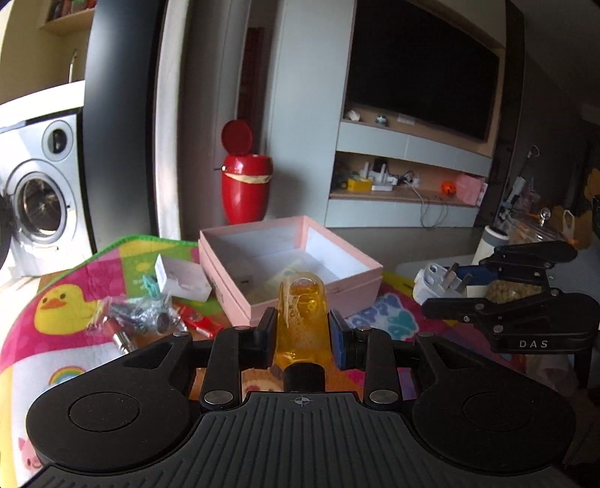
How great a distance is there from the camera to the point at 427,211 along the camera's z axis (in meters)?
2.227

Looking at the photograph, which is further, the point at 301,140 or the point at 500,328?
the point at 301,140

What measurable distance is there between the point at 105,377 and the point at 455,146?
2.595m

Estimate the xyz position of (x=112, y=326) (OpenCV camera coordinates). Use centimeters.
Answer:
(-22.2, 9.2, 26.8)

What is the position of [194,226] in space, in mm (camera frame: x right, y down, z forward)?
(-601, -123, 1503)

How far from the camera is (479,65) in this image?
1.799m

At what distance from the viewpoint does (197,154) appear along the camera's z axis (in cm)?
133.2

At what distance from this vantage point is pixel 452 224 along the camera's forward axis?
2385 millimetres

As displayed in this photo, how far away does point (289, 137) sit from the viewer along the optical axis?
5.377 feet

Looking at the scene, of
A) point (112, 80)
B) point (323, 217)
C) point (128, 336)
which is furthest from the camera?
point (323, 217)

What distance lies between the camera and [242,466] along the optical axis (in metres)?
0.043

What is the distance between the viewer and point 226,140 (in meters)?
1.312

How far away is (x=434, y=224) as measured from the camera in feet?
7.596

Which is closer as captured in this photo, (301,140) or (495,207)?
(301,140)

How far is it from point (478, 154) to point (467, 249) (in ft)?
3.140

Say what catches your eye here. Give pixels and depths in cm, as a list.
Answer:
- open pink box (300,259): 49.4 cm
- red packet (198,323): 31.6 cm
- lipstick (116,332): 26.2 cm
- small white box (180,280): 33.0 cm
- red bin (245,188): 125.4 cm

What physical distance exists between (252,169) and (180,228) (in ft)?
1.439

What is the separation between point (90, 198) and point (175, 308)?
1107mm
